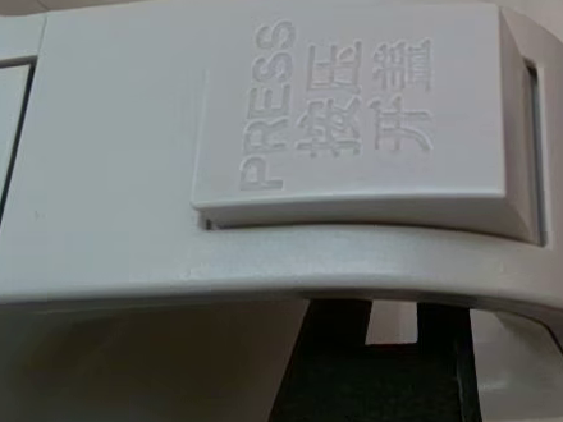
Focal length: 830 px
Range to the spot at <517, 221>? 70 millimetres, roughly.
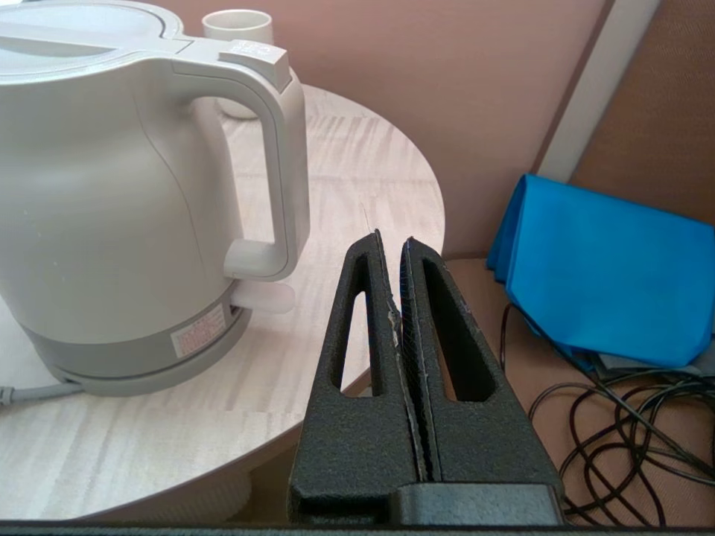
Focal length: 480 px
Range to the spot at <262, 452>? 271 millimetres, roughly.
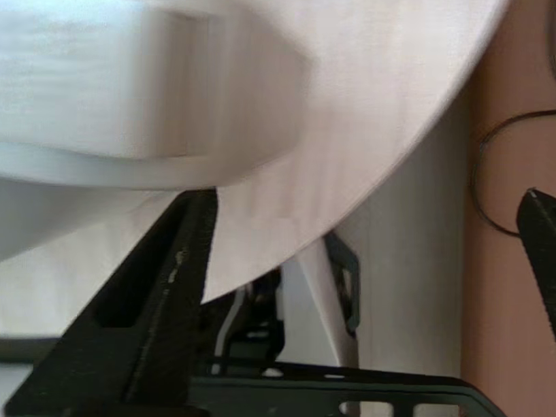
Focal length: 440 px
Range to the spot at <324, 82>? 217 millimetres, roughly.
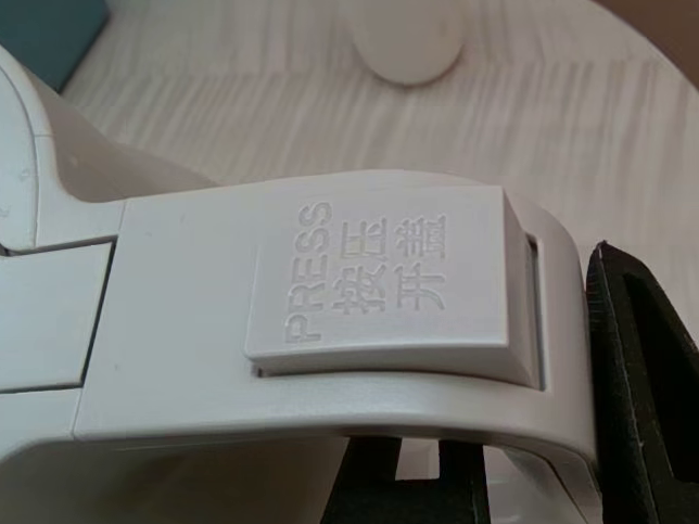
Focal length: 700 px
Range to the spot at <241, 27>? 530 millimetres, roughly.
